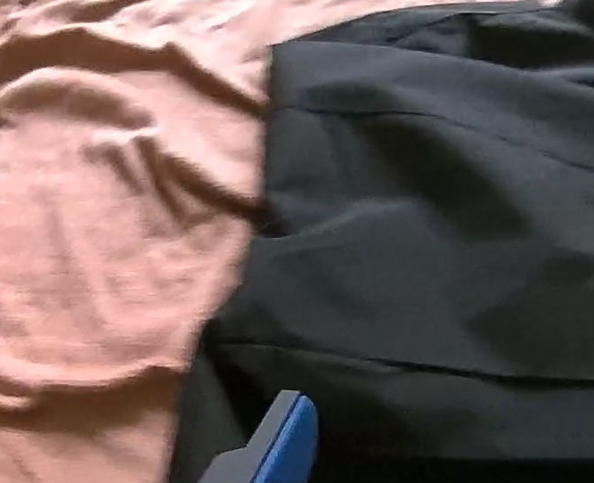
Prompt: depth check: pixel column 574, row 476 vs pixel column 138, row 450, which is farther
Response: Pixel column 138, row 450.

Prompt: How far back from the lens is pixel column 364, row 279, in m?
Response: 0.215 metres.

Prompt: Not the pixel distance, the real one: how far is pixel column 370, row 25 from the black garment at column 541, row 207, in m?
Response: 0.176 metres.

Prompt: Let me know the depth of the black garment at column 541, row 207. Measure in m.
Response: 0.227 metres.

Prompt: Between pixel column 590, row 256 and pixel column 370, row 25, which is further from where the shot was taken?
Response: Pixel column 370, row 25.

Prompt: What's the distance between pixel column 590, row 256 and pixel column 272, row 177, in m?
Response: 0.149 metres.

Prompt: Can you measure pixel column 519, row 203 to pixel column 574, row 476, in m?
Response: 0.120 metres.

